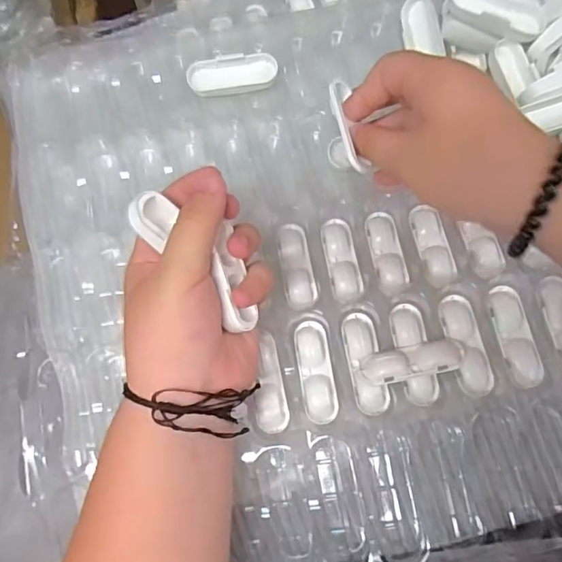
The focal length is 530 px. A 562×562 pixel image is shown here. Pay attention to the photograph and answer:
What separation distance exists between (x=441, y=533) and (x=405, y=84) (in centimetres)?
25.1

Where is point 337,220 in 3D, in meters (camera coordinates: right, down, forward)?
(0.039, -0.042, 0.366)

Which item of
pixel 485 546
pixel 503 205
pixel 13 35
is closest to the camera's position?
pixel 503 205

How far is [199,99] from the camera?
15.57 inches

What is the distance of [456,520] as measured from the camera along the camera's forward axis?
0.304 m

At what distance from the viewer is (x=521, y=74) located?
14.55 inches

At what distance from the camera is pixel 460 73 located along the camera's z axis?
266 millimetres

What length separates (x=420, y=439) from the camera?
31.4 centimetres

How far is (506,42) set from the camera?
14.36 inches

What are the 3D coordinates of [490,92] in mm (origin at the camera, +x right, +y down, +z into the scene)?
(104, -94, 261)

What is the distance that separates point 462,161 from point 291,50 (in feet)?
0.697

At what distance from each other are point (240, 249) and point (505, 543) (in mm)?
221

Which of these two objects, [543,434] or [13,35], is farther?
[13,35]

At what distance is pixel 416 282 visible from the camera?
341 millimetres

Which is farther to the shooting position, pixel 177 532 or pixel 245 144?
pixel 245 144

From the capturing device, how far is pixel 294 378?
13.11 inches

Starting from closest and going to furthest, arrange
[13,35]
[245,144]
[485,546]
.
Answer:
[485,546] < [245,144] < [13,35]

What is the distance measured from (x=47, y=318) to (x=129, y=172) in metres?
0.116

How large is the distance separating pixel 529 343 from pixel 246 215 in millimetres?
200

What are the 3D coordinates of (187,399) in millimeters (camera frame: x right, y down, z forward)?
(-46, 58, 257)

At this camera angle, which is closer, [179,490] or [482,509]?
[179,490]

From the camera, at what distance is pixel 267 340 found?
33.5 cm

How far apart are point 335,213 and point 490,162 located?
0.133m
